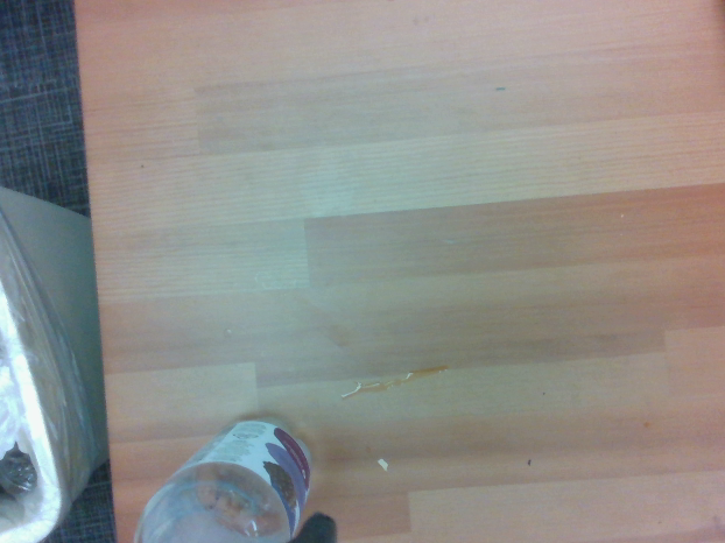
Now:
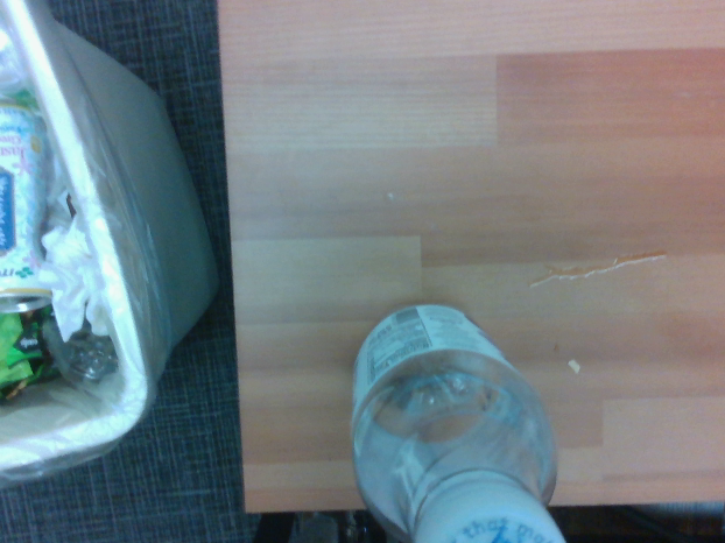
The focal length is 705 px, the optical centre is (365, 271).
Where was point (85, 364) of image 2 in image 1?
[23, 478]
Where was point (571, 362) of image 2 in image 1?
[380, 461]
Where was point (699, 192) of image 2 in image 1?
[470, 317]
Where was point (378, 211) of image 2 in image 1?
[219, 344]
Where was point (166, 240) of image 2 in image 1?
[101, 363]
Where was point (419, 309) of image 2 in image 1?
[238, 425]
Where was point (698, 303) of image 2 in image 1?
[479, 406]
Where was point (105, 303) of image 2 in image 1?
[25, 426]
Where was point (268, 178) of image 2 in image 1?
[132, 323]
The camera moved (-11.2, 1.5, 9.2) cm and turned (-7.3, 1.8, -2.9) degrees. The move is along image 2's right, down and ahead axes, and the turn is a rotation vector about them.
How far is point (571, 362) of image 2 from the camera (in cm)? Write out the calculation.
Match in image 1: (380, 461)
Lens distortion: small
Without the rotation = (380, 461) rotated by (7.3, -1.8, 2.9) degrees = (351, 367)
Disparity in x = 351 - 571 = -220 px
Pixels from centre = 351 - 365 = -14 px
Depth = (focal length · move right - pixels from centre · move ahead) / disparity = (705 · (-11.2) - (-14) · 9.2) / (-220) = (-7896 - (-128.8)) / (-220) = -7767.2 / (-220) = 35.3 cm
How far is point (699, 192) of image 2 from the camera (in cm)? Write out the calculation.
Match in image 1: (470, 317)
Lens distortion: small
Without the rotation = (470, 317) rotated by (7.3, -1.8, 2.9) degrees = (447, 232)
Disparity in x = 447 - 699 = -252 px
Pixels from centre = 447 - 365 = 82 px
Depth = (focal length · move right - pixels from centre · move ahead) / disparity = (705 · (-11.2) - 82 · 9.2) / (-252) = (-7896 - 754.4) / (-252) = -8650.4 / (-252) = 34.3 cm
